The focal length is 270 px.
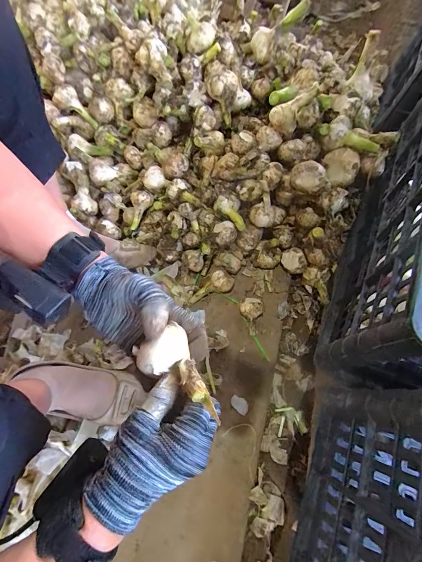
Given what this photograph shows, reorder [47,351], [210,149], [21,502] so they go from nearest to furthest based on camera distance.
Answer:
[21,502]
[47,351]
[210,149]

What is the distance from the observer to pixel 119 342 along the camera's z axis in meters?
0.289

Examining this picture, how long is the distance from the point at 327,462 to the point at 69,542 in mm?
276

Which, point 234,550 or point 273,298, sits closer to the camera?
point 234,550

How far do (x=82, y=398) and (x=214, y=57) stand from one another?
70.2 cm

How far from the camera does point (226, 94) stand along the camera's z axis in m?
0.555

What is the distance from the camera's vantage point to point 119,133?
0.619 metres

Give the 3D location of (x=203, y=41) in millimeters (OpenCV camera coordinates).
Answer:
(-14, -486, 569)

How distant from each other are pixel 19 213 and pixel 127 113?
0.480m

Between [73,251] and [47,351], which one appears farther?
[47,351]

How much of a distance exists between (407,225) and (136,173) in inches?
20.94

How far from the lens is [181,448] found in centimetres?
20.9

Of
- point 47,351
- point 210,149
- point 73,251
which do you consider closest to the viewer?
point 73,251

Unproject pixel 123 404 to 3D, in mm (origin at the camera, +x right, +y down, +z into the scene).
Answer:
(-142, 203, 441)

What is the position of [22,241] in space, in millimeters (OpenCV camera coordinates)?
(-183, -38, 269)

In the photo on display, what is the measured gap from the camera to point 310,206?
0.526 m

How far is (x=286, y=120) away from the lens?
476 mm

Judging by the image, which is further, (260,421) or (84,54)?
(84,54)

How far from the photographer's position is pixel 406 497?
203 millimetres

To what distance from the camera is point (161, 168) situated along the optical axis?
0.561m

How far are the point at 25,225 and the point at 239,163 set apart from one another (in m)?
0.374

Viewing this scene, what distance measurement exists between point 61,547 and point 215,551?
0.306 meters

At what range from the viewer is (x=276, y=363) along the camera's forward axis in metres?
0.497
